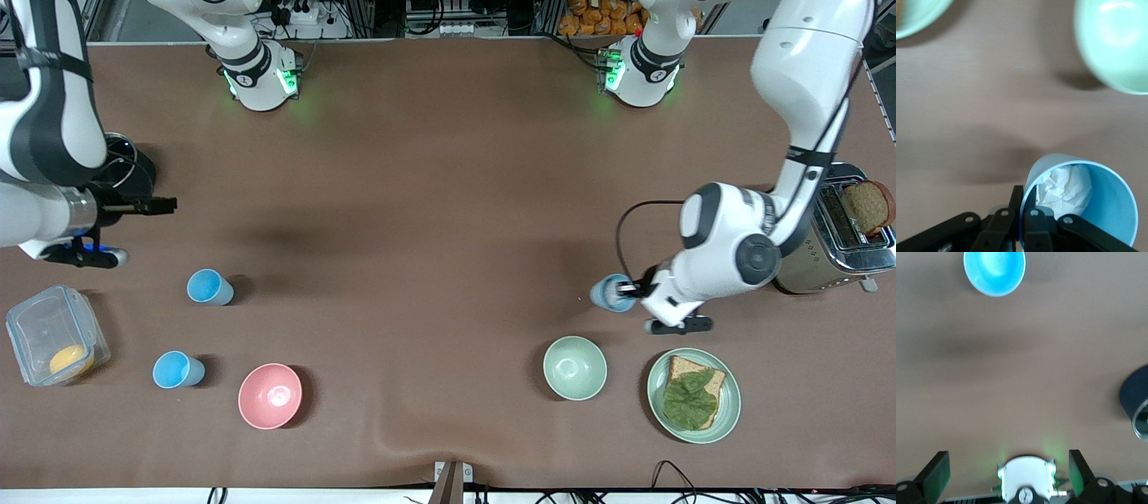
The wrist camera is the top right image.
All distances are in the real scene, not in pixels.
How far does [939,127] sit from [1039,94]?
119 millimetres

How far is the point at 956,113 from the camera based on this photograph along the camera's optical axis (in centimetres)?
23.3

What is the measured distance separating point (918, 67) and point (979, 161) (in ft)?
0.40

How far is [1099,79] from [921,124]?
0.685 feet

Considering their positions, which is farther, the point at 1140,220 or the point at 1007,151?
the point at 1140,220

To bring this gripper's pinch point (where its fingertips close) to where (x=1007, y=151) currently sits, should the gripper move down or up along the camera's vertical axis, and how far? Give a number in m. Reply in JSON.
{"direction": "up", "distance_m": 0.033}

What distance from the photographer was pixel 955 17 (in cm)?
20.9

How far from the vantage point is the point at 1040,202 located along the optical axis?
0.18m

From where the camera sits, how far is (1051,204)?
0.18m

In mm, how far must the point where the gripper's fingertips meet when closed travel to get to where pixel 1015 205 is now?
37

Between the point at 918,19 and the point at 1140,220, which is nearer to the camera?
the point at 918,19

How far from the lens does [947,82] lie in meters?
0.22

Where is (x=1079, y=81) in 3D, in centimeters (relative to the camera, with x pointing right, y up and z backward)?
(6.6, 5.1, -23.1)

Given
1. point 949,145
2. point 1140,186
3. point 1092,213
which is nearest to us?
point 1092,213

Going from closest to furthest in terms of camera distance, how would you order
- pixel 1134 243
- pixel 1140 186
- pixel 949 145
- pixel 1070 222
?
pixel 1070 222 → pixel 949 145 → pixel 1140 186 → pixel 1134 243

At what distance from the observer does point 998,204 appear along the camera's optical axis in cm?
26.7

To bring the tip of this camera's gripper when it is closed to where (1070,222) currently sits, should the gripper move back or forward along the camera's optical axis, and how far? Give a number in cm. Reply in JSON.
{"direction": "back", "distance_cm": 5.8}

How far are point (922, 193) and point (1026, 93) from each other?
176 mm

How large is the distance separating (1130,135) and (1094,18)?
0.15m

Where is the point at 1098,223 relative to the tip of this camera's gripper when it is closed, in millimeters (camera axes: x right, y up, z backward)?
(64, -20, -4)

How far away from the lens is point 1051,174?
0.586 feet

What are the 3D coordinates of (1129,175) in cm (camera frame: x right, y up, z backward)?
(14.8, -6.8, -26.8)

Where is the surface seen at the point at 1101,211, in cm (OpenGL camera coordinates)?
(7.0, -7.5, -17.2)

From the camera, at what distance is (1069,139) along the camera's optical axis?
249 millimetres

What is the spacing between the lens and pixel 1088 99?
0.24m

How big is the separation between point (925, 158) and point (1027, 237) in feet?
0.64

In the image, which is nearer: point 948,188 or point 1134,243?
point 948,188
